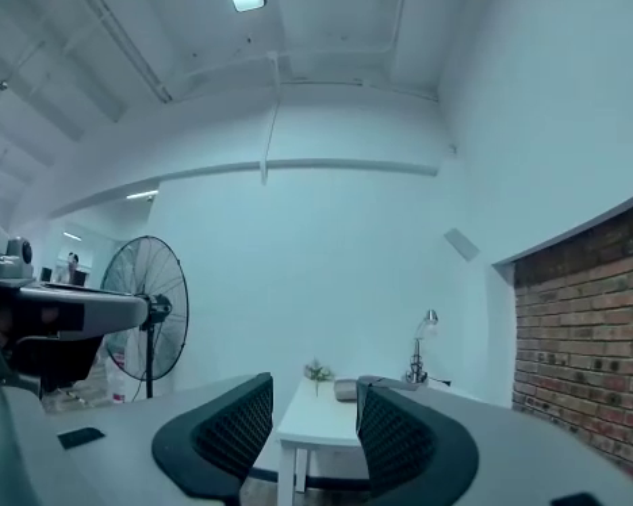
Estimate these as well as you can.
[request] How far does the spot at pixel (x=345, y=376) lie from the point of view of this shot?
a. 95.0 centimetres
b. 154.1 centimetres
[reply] a. 95.0 centimetres
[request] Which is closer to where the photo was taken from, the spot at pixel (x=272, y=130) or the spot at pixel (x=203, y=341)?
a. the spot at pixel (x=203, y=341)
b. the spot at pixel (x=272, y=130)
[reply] a. the spot at pixel (x=203, y=341)
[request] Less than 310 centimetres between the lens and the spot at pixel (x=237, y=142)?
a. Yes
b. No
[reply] a. Yes
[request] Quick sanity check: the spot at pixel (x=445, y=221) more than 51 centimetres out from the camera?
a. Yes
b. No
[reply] a. Yes
